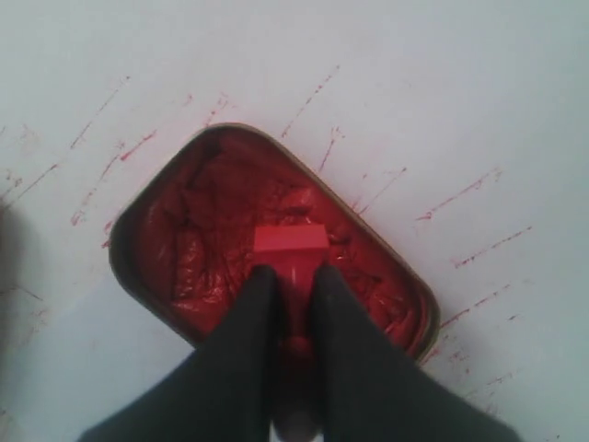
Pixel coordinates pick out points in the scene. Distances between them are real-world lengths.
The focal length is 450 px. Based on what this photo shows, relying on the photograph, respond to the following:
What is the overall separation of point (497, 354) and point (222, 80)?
17.5cm

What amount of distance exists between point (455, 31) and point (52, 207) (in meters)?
0.187

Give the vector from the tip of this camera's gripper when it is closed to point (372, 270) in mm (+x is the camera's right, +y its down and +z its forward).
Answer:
(31, -5, 66)

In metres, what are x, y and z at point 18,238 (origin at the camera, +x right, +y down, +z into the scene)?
(-0.118, 0.016, 0.198)

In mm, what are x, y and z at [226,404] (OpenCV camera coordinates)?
(-9, 29, 65)

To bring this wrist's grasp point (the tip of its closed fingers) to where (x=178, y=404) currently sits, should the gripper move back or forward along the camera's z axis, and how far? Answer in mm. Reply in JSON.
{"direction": "back", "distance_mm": 55}

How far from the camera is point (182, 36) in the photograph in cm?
19.1

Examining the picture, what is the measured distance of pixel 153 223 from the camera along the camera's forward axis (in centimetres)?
18.3

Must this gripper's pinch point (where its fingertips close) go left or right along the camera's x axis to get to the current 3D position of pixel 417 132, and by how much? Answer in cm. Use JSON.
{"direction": "right", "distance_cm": 5.3}

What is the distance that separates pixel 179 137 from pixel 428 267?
0.124 metres

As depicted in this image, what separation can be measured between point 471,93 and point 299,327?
0.139m

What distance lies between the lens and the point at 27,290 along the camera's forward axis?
20.2 cm

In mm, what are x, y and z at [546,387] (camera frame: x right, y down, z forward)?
(118, 87, 214)

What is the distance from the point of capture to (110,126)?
0.636ft

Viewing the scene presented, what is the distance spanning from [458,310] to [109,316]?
6.20 inches

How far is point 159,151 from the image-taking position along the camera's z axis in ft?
0.641

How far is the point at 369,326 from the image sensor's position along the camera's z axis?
9.2cm

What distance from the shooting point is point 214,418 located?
0.061 meters

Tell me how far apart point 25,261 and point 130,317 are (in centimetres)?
5.1

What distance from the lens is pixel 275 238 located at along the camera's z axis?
0.390ft

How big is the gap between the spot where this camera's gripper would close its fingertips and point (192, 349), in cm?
10.7

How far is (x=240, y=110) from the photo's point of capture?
19.5 centimetres
